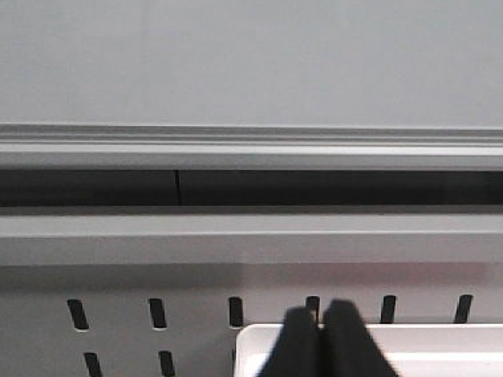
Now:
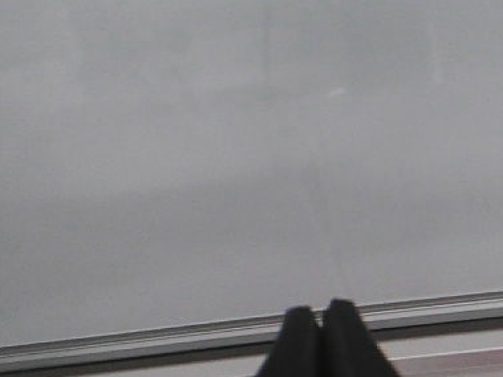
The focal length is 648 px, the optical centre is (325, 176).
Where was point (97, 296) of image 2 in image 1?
out of view
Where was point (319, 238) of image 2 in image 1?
[165, 4]
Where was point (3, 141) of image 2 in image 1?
out of view
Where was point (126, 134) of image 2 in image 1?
out of view
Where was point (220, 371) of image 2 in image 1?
[7, 233]
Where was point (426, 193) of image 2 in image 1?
out of view
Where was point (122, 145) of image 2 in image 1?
out of view
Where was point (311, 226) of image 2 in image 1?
out of view
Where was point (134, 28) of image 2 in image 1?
out of view
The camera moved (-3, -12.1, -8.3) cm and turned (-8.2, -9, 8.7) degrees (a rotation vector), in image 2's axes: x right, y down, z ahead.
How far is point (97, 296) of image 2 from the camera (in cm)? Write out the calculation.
Match in image 1: out of view, so can't triangulate
Depth by eye ~ 34.3 cm
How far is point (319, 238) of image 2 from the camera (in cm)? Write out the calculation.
Match in image 1: (165, 4)
Lens distortion: small
Corrected for the turn = (165, 4) rotated by (8.2, 9, -8.7) degrees = (233, -73)
Disparity in y = -73 - 238 = -311 px
Pixels from centre = -73 - 176 = -249 px
Depth = (focal length * move down - pixels from centre * move ahead) / disparity = (648 * (-12.1) - (-249) * (-8.3)) / (-311) = (-7840.8 - 2066.7) / (-311) = -9907.5 / (-311) = 31.9 cm
